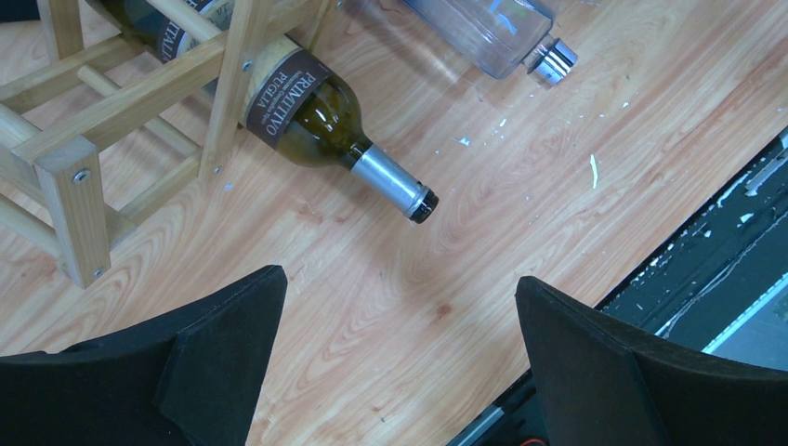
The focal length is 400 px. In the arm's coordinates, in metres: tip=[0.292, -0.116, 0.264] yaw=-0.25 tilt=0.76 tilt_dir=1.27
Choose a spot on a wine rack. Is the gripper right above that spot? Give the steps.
Wine rack: at (50, 164)
Where the gripper would land: (390, 217)
Offset right in the image ~ -0.129 m
Offset up in the image ~ 0.038 m
Image right, in the arm's axes = (cos(yaw), sin(yaw)) = (cos(-0.25), sin(-0.25)) = (0.969, -0.247)
Image up, in the arm's axes = (-sin(yaw), cos(yaw)) = (0.247, 0.969)
Move = offset right * image right + offset up * image up = -0.129 * (0.969, -0.247) + 0.038 * (0.247, 0.969) = (-0.116, 0.069) m
Goal = tip + move = (0.292, -0.116) + (-0.116, 0.069) = (0.176, -0.047) m
Distance to move = sqrt((-0.116)**2 + 0.069**2) = 0.135 m
Lined up (within 0.02 m)? 0.135 >= 0.02, so no
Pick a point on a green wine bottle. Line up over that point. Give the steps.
Green wine bottle: at (302, 111)
Where the gripper would land: (390, 217)
Offset right in the image ~ -0.063 m
Offset up in the image ~ 0.082 m
Image right, in the arm's axes = (cos(yaw), sin(yaw)) = (cos(-0.25), sin(-0.25)) = (0.969, -0.247)
Image up, in the arm's axes = (-sin(yaw), cos(yaw)) = (0.247, 0.969)
Move = offset right * image right + offset up * image up = -0.063 * (0.969, -0.247) + 0.082 * (0.247, 0.969) = (-0.041, 0.095) m
Goal = tip + move = (0.292, -0.116) + (-0.041, 0.095) = (0.251, -0.021) m
Distance to move = sqrt((-0.041)**2 + 0.095**2) = 0.103 m
Lined up before the move (within 0.02 m)? 0.103 >= 0.02, so no
